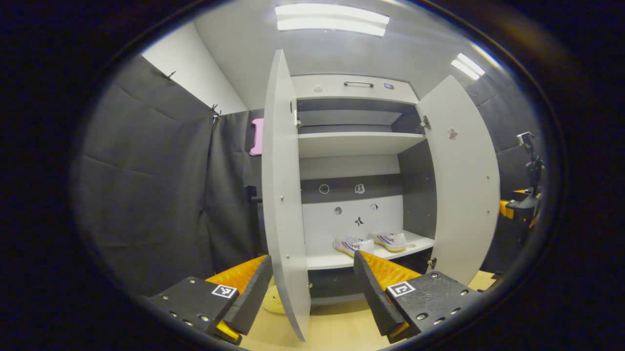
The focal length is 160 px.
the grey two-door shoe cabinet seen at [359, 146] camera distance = 24 in
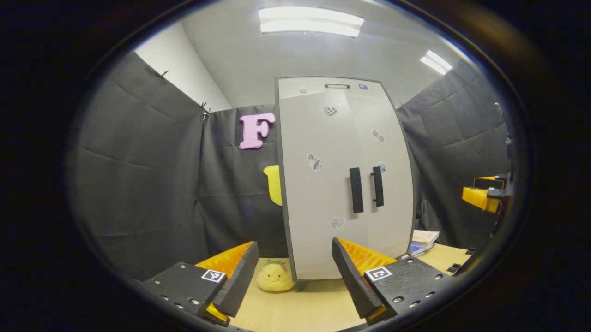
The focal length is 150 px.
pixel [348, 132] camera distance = 21 in
